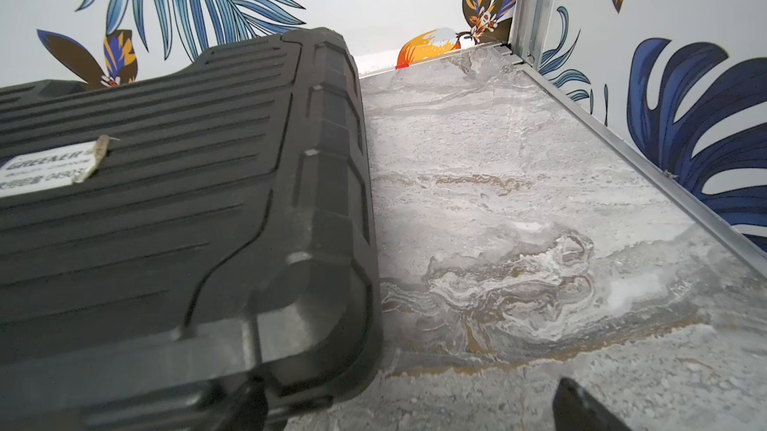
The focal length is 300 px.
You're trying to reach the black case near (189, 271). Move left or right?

left

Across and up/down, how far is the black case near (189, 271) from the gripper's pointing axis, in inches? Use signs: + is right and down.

[-3.2, -1.0]

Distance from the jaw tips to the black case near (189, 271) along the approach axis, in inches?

1.1

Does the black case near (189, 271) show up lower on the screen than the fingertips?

no

